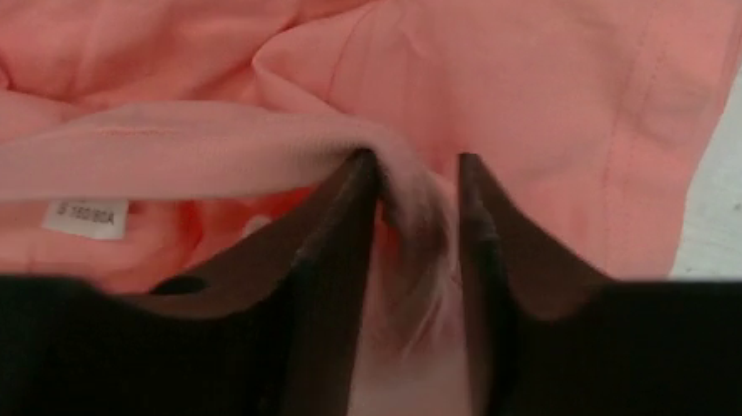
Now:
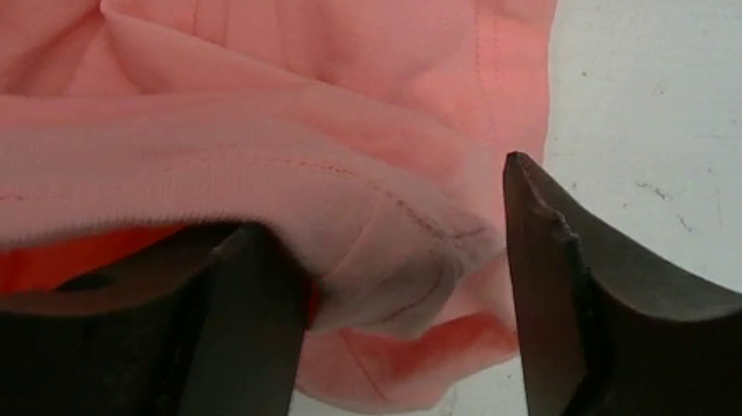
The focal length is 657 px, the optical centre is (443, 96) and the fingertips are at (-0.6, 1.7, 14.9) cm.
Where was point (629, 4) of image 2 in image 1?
out of view
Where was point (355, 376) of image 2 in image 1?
out of view
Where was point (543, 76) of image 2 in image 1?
[679, 206]
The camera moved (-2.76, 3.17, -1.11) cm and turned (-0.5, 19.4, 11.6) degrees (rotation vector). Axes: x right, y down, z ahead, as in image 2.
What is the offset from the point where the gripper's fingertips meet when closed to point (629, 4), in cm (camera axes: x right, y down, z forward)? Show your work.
Same point in image 1: out of view, so can't triangulate
Depth ≈ 25.3 cm
Right of the camera = (x − centre x) × depth ÷ focal length = (629 − 443) × 25.3 ÷ 657 = 7.2 cm
Down from the camera = (y − centre y) × depth ÷ focal length = (4 − 96) × 25.3 ÷ 657 = -3.5 cm
From the fingertips = (right, down, depth) − fingertips = (7.2, -3.5, 25.3) − (-0.6, 1.7, 14.9) = (7.8, -5.2, 10.4) cm
Between the fingers? no
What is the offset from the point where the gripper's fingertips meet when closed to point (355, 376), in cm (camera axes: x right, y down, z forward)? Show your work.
Same point in image 1: out of view, so can't triangulate
Depth ≈ 18.0 cm
Right of the camera = (x − centre x) × depth ÷ focal length = (355 − 443) × 18.0 ÷ 657 = -2.4 cm
Down from the camera = (y − centre y) × depth ÷ focal length = (376 − 96) × 18.0 ÷ 657 = 7.7 cm
From the fingertips = (right, down, depth) − fingertips = (-2.4, 7.7, 18.0) − (-0.6, 1.7, 14.9) = (-1.8, 6.0, 3.1) cm
Between the fingers? no
